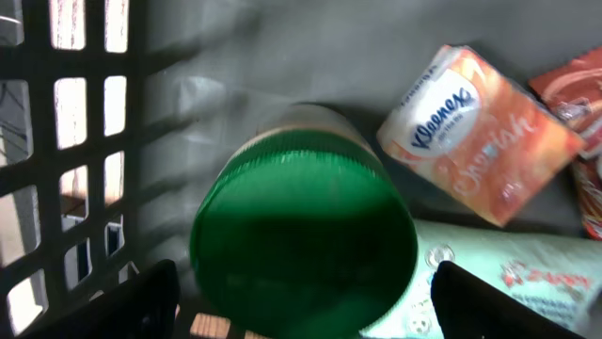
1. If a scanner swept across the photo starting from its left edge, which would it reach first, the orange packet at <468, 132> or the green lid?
the green lid
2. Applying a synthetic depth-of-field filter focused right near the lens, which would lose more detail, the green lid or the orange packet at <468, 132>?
the orange packet
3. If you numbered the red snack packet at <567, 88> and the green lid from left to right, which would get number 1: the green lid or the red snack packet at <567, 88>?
the green lid
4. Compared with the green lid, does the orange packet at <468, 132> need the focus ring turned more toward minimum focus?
no
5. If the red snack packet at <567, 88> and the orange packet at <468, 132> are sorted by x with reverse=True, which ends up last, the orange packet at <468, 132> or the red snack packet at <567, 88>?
the orange packet
